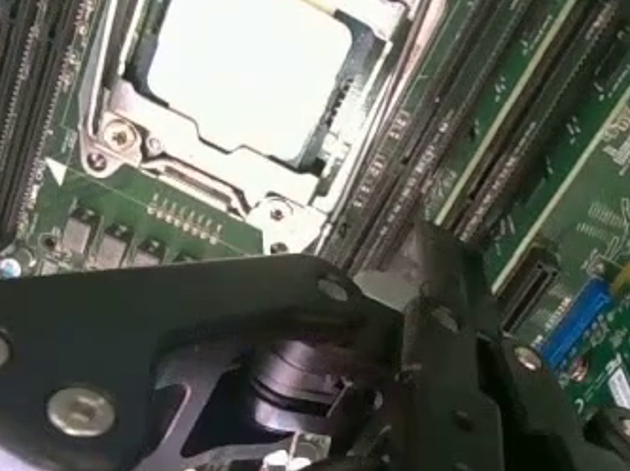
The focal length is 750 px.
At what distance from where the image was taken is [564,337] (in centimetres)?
21.0

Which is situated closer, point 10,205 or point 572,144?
point 572,144

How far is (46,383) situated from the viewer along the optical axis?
0.252ft

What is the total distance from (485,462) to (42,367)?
5.0cm

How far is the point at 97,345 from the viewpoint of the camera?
0.279 ft

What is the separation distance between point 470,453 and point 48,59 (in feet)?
0.534

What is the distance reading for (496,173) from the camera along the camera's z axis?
0.653ft

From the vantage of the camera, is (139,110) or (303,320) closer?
(303,320)

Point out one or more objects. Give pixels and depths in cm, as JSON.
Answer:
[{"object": "socket", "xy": [250, 50], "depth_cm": 19.2}]

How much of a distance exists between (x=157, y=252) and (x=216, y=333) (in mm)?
131

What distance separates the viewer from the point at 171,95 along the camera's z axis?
200 mm

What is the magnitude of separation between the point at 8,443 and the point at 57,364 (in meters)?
0.012

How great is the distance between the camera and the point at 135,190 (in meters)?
0.219

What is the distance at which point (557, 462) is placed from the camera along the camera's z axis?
0.312 feet

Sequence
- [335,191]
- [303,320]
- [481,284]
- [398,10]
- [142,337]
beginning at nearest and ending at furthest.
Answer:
[142,337]
[303,320]
[481,284]
[398,10]
[335,191]

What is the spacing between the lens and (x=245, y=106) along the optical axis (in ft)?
0.652

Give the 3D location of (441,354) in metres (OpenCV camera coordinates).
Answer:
(0.020, 0.019, 0.117)

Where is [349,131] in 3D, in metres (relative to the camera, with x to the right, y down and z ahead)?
(0.009, -0.027, 0.200)
